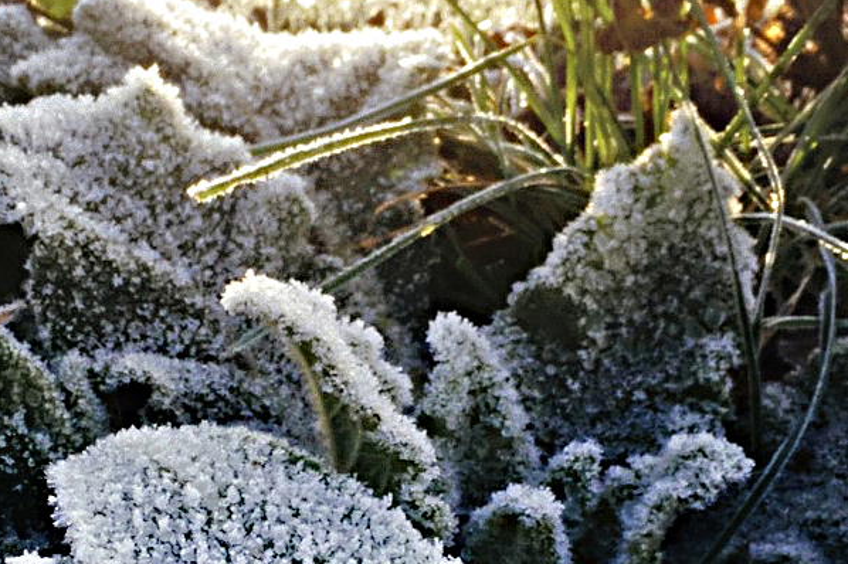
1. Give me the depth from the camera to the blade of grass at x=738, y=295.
About 29.2 cm.
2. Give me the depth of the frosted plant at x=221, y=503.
About 24.5 cm.
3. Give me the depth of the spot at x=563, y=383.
About 29.9 cm.
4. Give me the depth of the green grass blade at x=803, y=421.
About 29.0 cm.
